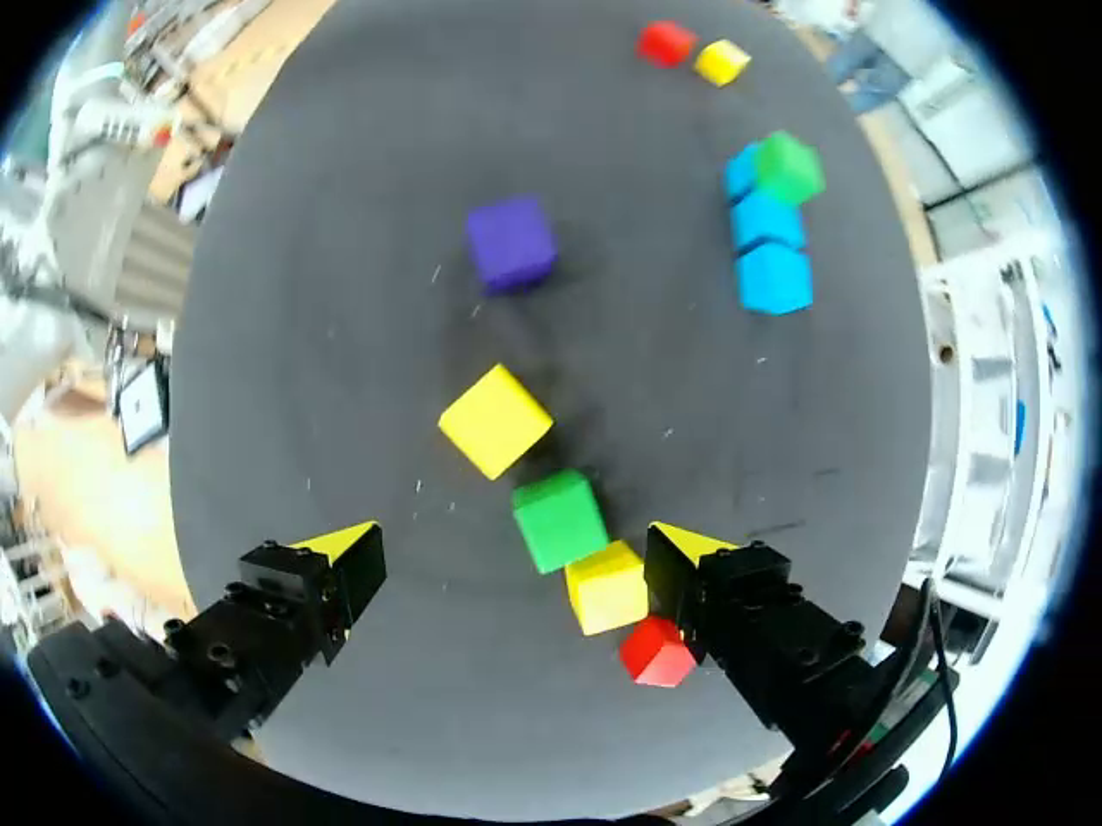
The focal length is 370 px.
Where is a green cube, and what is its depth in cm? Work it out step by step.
Pixel: (557, 511)
Edge pixels: (524, 534), (597, 504)
Apparent size = sqrt((597 - 524)^2 + (534 - 504)^2) = 79 px
Physical size ≈ 2.9 cm
Depth = focal length * physical size / apparent size = 370 * 2.9 / 79 = 13.6 cm
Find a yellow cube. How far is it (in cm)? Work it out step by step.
Pixel: (495, 420)
Edge pixels: (464, 453), (526, 391)
Apparent size = sqrt((526 - 464)^2 + (453 - 391)^2) = 88 px
Physical size ≈ 3.1 cm
Depth = focal length * physical size / apparent size = 370 * 3.1 / 88 = 13.0 cm
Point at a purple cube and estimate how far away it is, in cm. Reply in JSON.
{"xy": [513, 253], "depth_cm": 12.9}
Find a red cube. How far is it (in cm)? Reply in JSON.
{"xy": [656, 658], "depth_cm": 13.5}
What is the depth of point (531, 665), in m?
0.160
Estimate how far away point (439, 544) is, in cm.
15.6
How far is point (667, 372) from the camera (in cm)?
16.5
